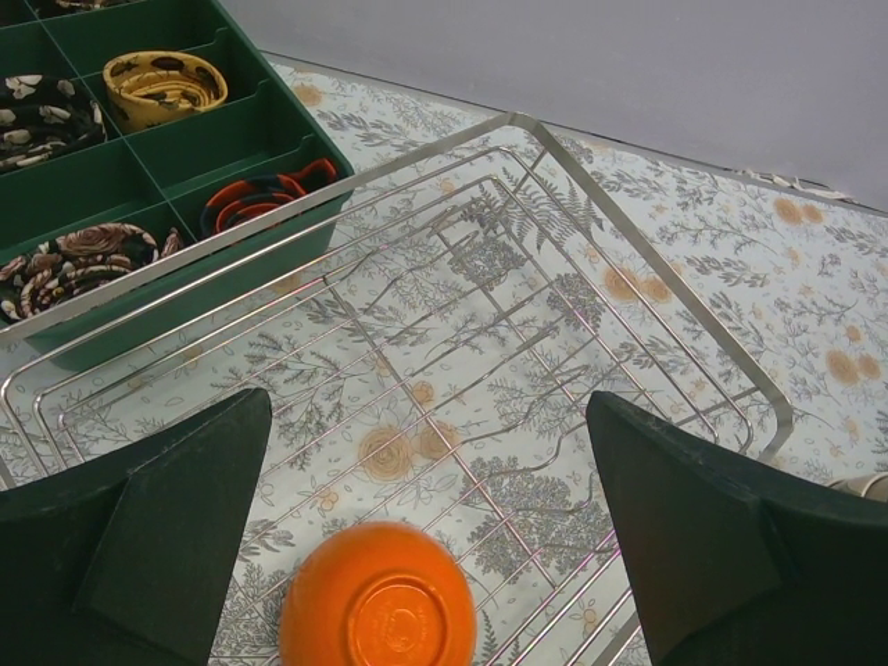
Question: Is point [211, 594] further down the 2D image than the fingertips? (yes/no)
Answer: Yes.

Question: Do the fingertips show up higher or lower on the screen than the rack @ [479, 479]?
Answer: In the picture, the fingertips appear higher than the rack @ [479, 479].

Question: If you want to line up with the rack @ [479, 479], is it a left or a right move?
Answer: That's right.

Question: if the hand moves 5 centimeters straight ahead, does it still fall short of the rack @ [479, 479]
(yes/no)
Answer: Yes

